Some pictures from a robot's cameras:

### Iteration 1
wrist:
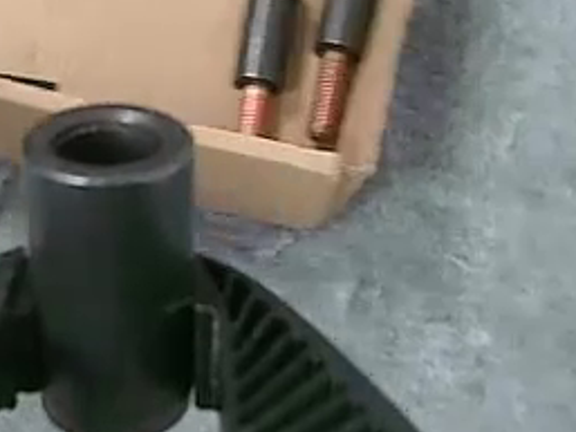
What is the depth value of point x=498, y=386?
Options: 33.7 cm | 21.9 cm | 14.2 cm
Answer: 33.7 cm
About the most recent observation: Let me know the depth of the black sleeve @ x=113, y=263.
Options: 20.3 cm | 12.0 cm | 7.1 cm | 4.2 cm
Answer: 12.0 cm
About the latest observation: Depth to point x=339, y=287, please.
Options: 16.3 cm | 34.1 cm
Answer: 34.1 cm

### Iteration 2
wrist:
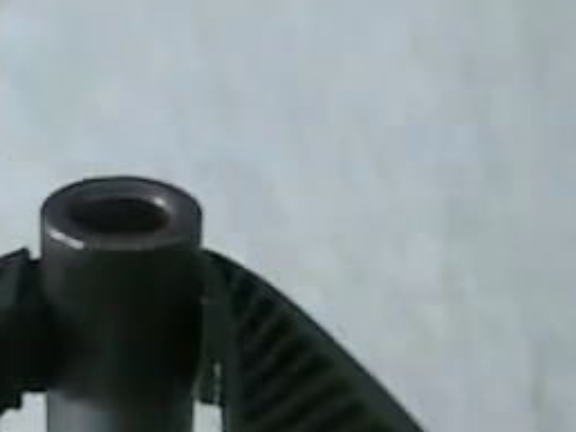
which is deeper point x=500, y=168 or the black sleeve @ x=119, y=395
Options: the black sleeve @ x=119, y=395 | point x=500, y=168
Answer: point x=500, y=168
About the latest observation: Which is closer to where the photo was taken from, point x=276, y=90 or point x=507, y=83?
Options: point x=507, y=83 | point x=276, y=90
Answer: point x=507, y=83
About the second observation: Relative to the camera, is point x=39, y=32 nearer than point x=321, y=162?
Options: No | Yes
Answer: No
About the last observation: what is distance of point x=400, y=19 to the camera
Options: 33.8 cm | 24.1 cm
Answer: 33.8 cm
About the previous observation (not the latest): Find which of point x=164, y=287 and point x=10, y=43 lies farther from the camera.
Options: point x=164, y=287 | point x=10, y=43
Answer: point x=10, y=43
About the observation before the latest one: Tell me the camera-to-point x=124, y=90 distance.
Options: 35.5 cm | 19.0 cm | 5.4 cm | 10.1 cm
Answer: 35.5 cm
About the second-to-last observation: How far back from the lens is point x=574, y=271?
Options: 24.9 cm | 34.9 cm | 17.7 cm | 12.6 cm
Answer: 34.9 cm
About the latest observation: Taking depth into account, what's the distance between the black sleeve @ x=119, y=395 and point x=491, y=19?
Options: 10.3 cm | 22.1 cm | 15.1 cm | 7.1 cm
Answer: 22.1 cm
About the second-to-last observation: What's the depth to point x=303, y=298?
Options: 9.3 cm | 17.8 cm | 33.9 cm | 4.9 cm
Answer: 33.9 cm
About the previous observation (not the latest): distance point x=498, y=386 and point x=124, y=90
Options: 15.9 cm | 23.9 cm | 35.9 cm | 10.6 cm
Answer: 15.9 cm
